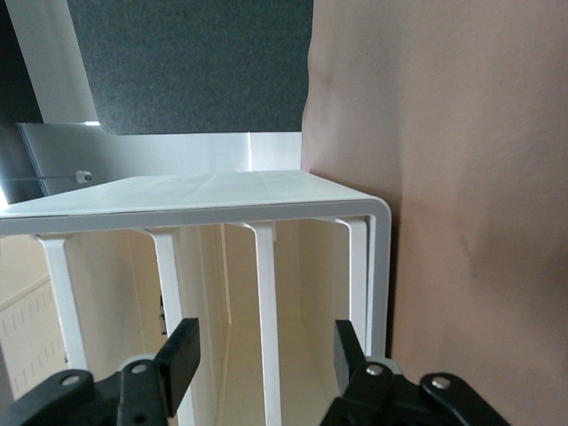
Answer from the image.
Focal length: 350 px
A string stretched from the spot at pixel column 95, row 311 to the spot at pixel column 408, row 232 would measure 23 cm.
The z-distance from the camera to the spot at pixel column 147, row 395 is 9 cm.
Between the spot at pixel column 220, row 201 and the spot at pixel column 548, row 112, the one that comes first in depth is the spot at pixel column 548, row 112.
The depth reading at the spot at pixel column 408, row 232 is 22 cm.
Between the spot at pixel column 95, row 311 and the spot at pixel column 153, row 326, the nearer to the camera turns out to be the spot at pixel column 95, row 311.
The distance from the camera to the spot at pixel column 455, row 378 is 11 cm.
